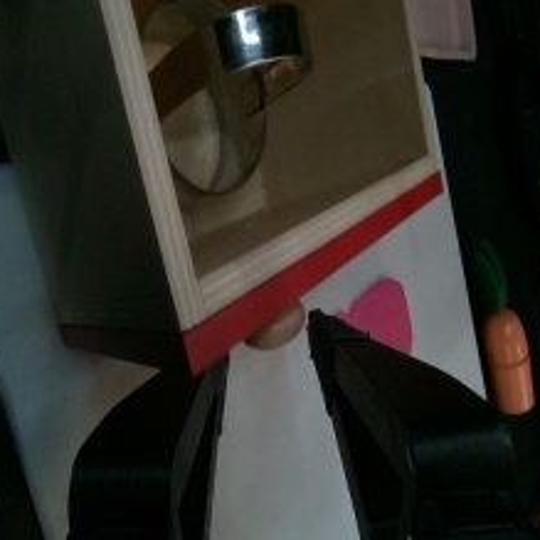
- Check whether the distance from the camera to the spot at pixel x=279, y=267 is below 5 cm.
- No.
- What is the depth value of the spot at pixel x=395, y=509 in centimeters? Roughly is fine.
- About 10 cm.
- Give a pixel on a drawer knob, and its distance along the optical axis in centimeters.
- x=274, y=334, 12 cm
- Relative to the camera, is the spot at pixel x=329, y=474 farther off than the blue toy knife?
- Blue toy knife not found.
